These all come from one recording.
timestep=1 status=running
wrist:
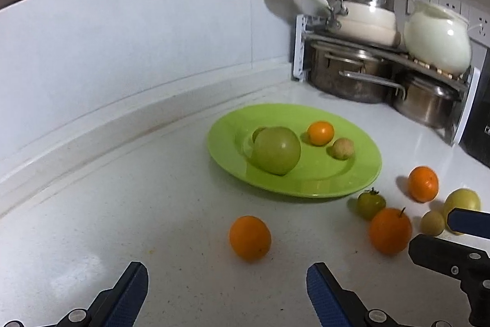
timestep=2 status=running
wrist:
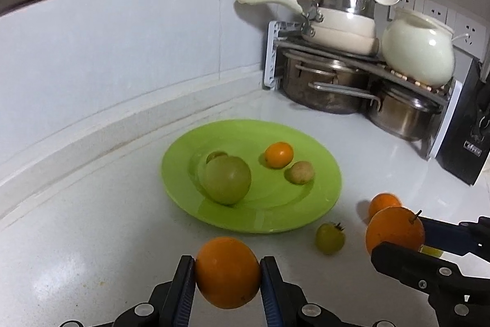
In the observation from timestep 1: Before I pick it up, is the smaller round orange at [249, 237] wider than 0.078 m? Nope.
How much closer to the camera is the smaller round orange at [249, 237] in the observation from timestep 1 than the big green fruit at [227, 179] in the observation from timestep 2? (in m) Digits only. 0.059
